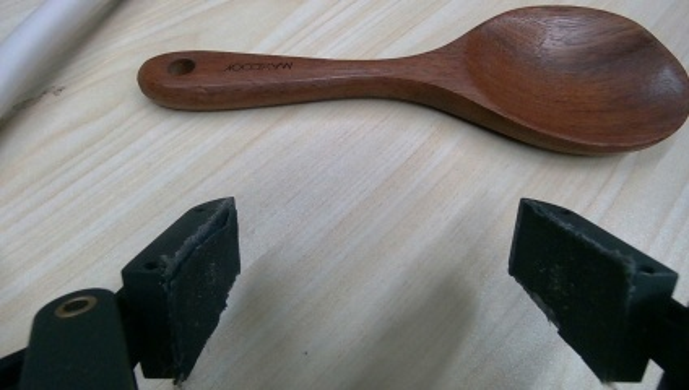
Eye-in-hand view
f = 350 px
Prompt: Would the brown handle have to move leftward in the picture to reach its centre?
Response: No

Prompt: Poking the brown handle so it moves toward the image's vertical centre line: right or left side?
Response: Left

